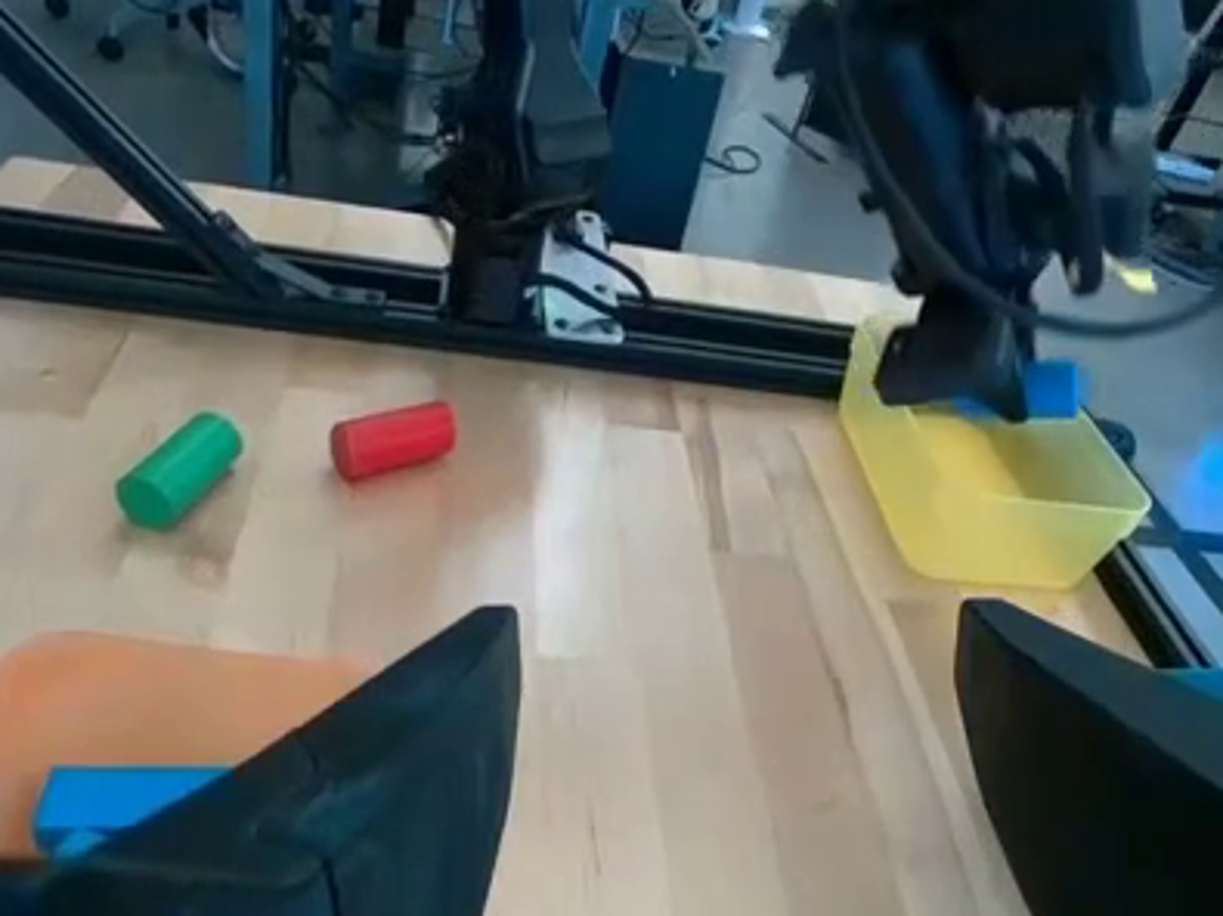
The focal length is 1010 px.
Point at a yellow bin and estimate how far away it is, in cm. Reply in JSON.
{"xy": [1014, 502], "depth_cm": 51.7}
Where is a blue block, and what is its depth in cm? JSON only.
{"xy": [97, 799], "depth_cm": 34.0}
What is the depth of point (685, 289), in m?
0.775
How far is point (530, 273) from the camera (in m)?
0.630
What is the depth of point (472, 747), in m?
0.085
